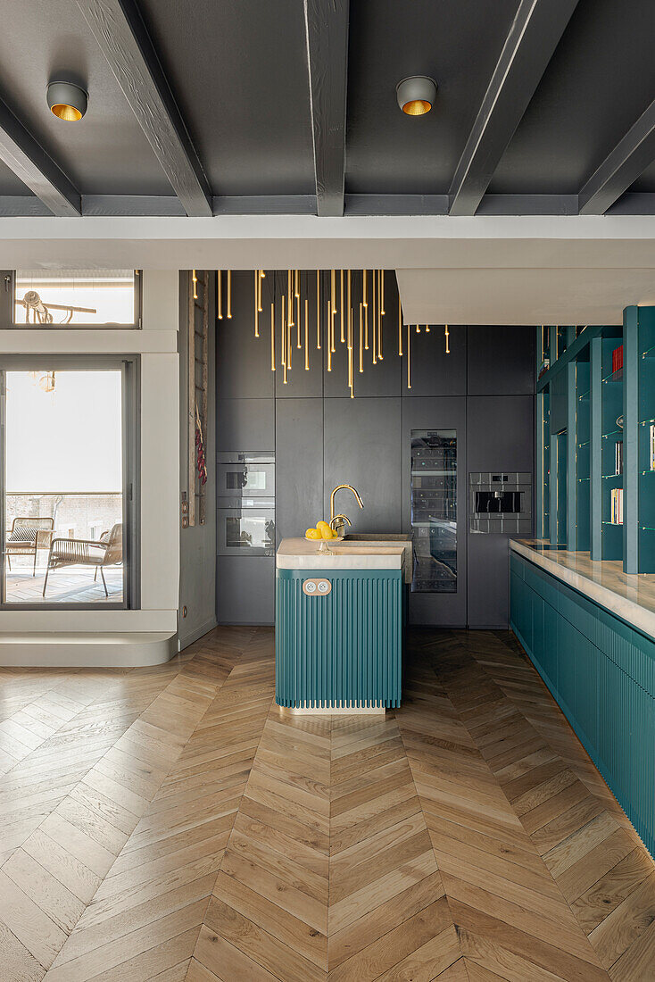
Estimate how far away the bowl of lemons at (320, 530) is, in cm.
502.3
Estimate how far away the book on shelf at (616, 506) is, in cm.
471.5
